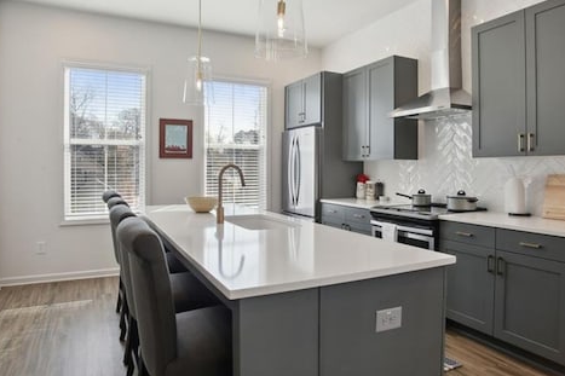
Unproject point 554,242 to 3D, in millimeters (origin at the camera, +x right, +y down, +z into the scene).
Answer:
(1662, 331, 2471)

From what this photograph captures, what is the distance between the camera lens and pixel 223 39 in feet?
17.5

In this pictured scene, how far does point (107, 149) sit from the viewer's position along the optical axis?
4.87 metres

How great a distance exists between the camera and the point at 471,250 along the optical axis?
9.79 ft

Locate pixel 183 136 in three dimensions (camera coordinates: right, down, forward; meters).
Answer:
(-1.25, -0.66, 5.16)

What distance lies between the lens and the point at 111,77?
4841mm

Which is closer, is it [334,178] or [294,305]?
[294,305]

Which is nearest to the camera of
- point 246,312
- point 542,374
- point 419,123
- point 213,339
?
point 246,312

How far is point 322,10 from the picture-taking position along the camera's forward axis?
4527 millimetres

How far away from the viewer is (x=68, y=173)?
471cm

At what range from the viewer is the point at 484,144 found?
127 inches

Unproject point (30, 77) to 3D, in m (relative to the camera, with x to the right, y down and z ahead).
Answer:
(-2.74, -1.20, 4.48)

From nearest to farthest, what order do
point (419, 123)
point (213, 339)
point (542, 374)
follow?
point (213, 339)
point (542, 374)
point (419, 123)

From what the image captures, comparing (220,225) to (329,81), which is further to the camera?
(329,81)

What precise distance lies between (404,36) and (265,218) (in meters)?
2.73

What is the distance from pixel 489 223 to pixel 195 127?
365 cm

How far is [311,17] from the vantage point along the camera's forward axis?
476 cm

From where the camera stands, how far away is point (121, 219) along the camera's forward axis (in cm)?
208

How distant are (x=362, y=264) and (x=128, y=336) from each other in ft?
4.97

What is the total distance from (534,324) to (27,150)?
494 cm

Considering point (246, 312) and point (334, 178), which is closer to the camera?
point (246, 312)

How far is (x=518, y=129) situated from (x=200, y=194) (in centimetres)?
368

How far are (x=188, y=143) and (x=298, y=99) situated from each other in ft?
5.01
